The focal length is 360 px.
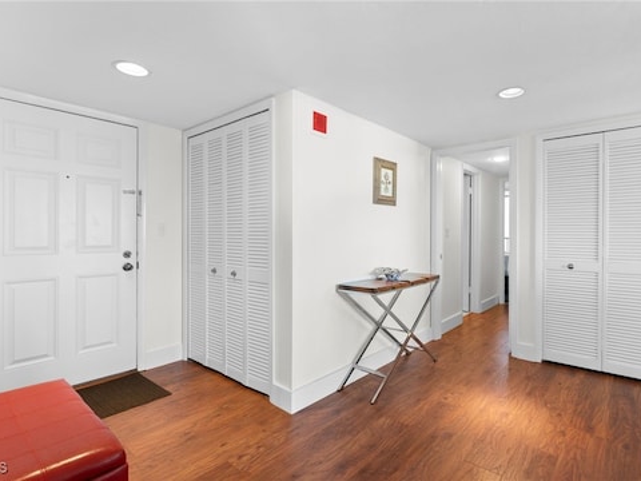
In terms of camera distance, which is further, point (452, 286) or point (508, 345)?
point (452, 286)

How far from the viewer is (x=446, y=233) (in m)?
4.34

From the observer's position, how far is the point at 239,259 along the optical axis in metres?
3.00

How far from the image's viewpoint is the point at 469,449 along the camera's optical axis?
198 centimetres

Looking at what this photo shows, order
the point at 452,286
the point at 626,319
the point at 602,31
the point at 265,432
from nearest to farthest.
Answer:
1. the point at 602,31
2. the point at 265,432
3. the point at 626,319
4. the point at 452,286

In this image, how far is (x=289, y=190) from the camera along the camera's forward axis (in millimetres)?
2547

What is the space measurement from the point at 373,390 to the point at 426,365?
75cm

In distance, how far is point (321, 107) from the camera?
273cm

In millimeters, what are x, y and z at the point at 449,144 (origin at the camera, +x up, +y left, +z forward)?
(1054, -1435, 3876)

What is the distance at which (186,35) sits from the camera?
1877mm

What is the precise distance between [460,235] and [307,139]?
294 centimetres

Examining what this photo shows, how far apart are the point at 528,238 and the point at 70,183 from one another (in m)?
3.99

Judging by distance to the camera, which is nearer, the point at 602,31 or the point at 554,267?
the point at 602,31

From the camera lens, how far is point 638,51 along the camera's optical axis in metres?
1.80

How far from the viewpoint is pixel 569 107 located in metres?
2.64

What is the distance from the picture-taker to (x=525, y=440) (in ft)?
6.66

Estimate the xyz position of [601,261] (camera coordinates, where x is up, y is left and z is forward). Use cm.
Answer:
(-18, -247, 294)

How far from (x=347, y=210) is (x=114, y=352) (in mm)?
2301

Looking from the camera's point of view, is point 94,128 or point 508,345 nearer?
point 94,128

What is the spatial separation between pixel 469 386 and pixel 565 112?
2.35m

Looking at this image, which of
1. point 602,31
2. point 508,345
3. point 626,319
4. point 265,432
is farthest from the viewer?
point 508,345

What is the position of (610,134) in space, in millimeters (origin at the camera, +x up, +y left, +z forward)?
(910, -2492, 2864)

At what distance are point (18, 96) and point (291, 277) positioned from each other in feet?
7.59
